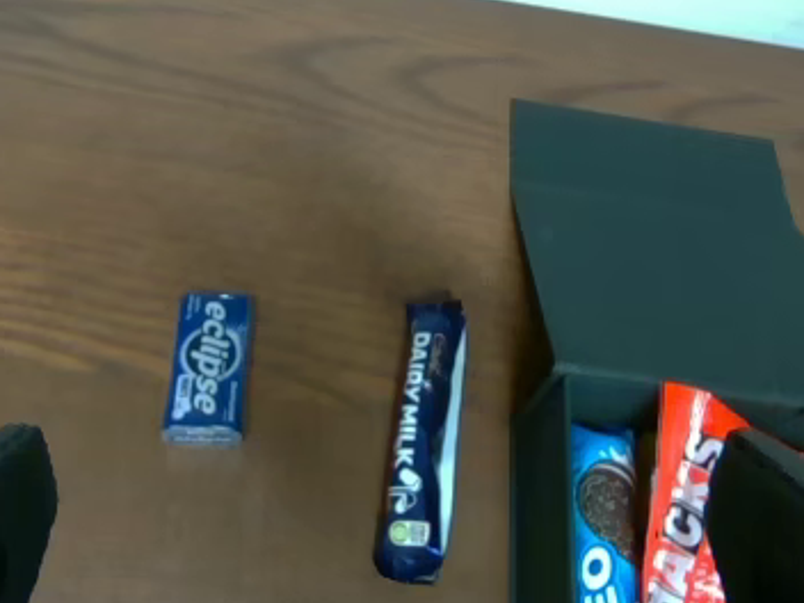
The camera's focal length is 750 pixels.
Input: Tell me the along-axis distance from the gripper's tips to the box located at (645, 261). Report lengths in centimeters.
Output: 31.0
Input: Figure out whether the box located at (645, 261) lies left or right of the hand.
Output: right
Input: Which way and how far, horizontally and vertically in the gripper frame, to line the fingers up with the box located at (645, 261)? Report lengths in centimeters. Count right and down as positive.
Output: 16.0, 15.2
